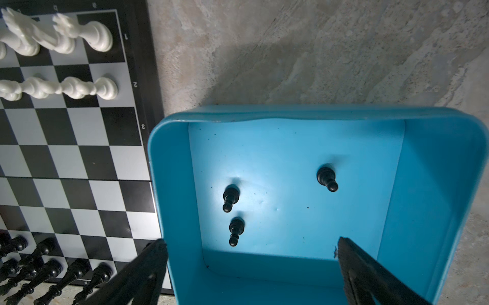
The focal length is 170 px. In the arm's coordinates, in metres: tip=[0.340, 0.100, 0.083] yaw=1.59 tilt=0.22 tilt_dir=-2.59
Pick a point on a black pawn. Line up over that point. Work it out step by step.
Black pawn: pixel (236, 226)
Spot straight below the gripper: (258, 183)
Offset right in the image: about -0.021 m
Offset up in the image: about -0.043 m
Image right, in the arm's axes = (cos(yaw), sin(yaw)) = (cos(1.59), sin(1.59)) = (-0.019, 1.000)
Image up, in the arm's axes = (-sin(yaw), cos(yaw)) = (-1.000, -0.019)
Move = offset right * image right + offset up * image up = -0.021 * (-0.019, 1.000) + (-0.043) * (-1.000, -0.019) = (0.043, -0.020) m
Target = tip + move = (0.340, 0.100) + (0.043, -0.020) = (0.383, 0.080) m
Distance to move = sqrt(0.043^2 + (-0.020)^2) = 0.047 m
Lined up to begin with (within 0.02 m)? 0.047 >= 0.02, so no
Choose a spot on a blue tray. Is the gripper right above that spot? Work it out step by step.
Blue tray: pixel (405, 157)
Spot straight below the gripper: (258, 183)
Offset right in the image: about 0.120 m
Offset up in the image: about 0.031 m
Image right, in the arm's axes = (cos(yaw), sin(yaw)) = (cos(1.59), sin(1.59)) = (-0.019, 1.000)
Image up, in the arm's axes = (-sin(yaw), cos(yaw)) = (-1.000, -0.019)
Move = offset right * image right + offset up * image up = 0.120 * (-0.019, 1.000) + 0.031 * (-1.000, -0.019) = (-0.033, 0.119) m
Target = tip + move = (0.340, 0.100) + (-0.033, 0.119) = (0.307, 0.219) m
Distance to move = sqrt((-0.033)^2 + 0.119^2) = 0.123 m
Lined up (within 0.02 m)? 0.123 >= 0.02, so no
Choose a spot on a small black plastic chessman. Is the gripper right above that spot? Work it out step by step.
Small black plastic chessman: pixel (102, 272)
Spot straight below the gripper: (258, 183)
Offset right in the image: about -0.174 m
Offset up in the image: about -0.103 m
Image right, in the arm's axes = (cos(yaw), sin(yaw)) = (cos(1.59), sin(1.59)) = (-0.019, 1.000)
Image up, in the arm's axes = (-sin(yaw), cos(yaw)) = (-1.000, -0.019)
Move = offset right * image right + offset up * image up = -0.174 * (-0.019, 1.000) + (-0.103) * (-1.000, -0.019) = (0.106, -0.172) m
Target = tip + move = (0.340, 0.100) + (0.106, -0.172) = (0.446, -0.072) m
Distance to move = sqrt(0.106^2 + (-0.172)^2) = 0.202 m
Lined up (within 0.02 m)? 0.202 >= 0.02, so no
